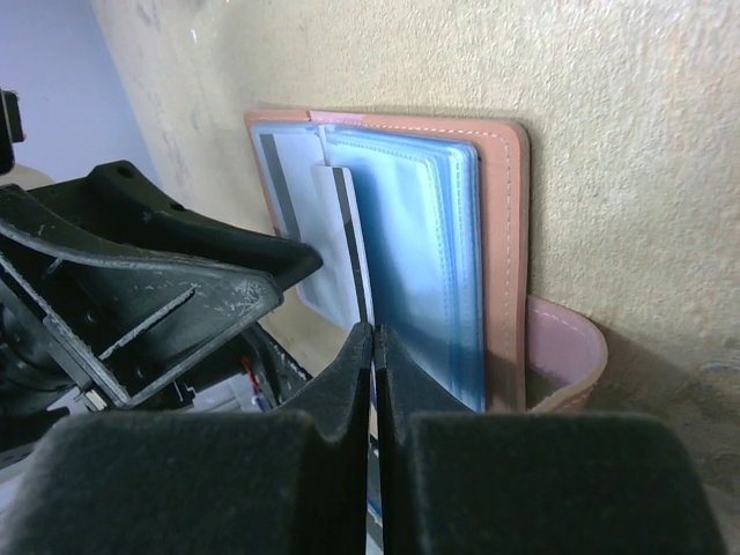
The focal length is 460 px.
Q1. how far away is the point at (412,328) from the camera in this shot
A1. The camera is 5.8 inches from the point at (412,328).

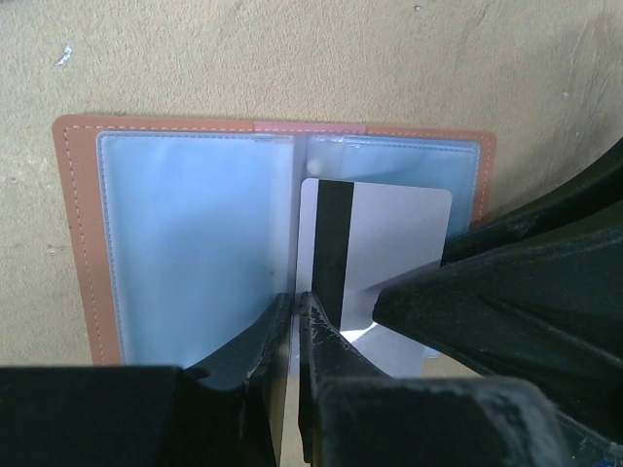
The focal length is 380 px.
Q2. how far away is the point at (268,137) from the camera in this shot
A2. The camera is 5.3 inches from the point at (268,137).

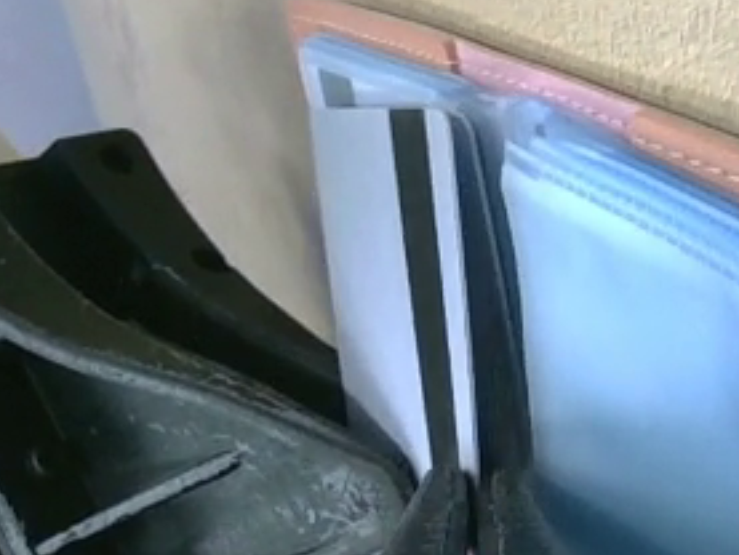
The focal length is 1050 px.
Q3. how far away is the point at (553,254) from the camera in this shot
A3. The camera is 4.7 inches from the point at (553,254).

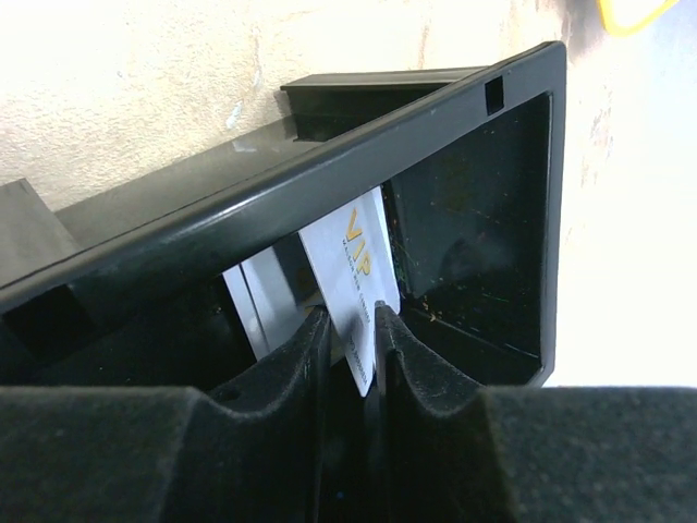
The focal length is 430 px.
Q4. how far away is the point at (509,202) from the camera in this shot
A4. The camera is 5.4 inches from the point at (509,202).

